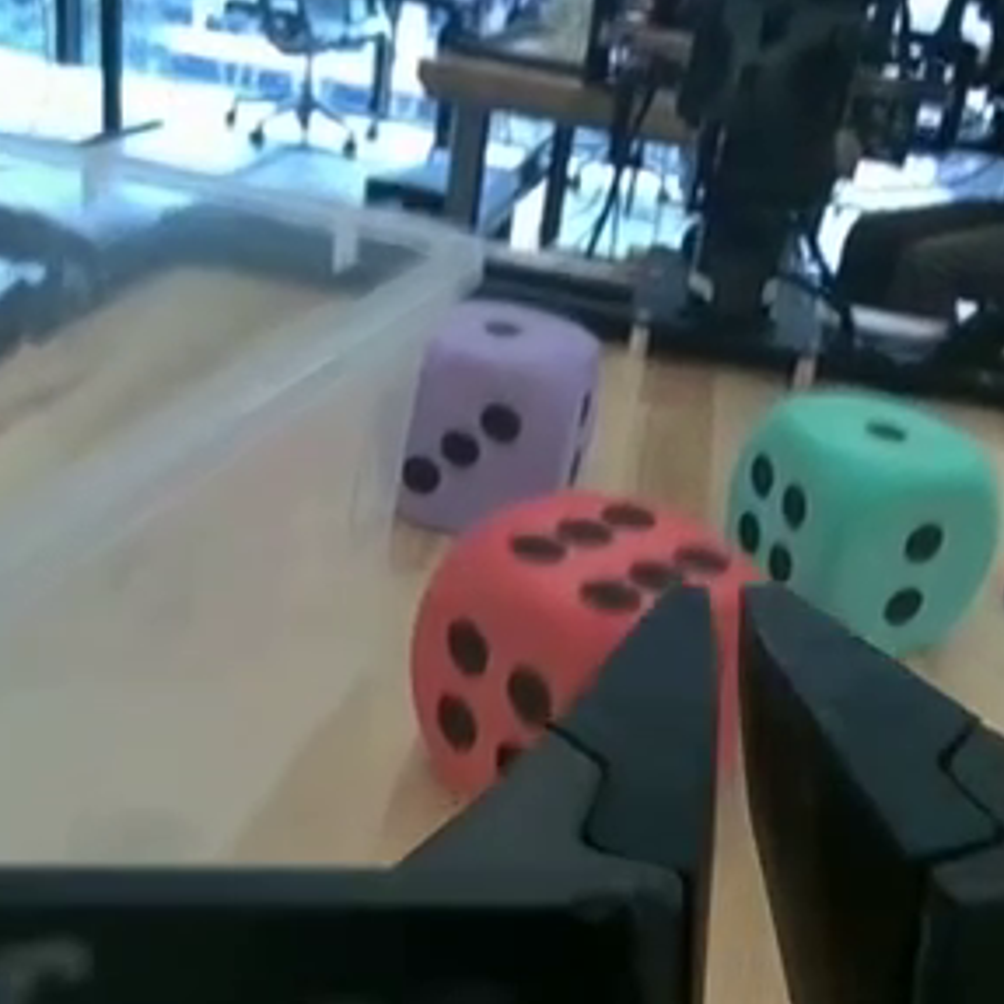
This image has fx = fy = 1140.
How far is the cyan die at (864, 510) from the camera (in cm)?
44.2
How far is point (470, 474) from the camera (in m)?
0.464
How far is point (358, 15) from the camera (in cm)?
416.4
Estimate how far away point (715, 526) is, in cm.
52.6
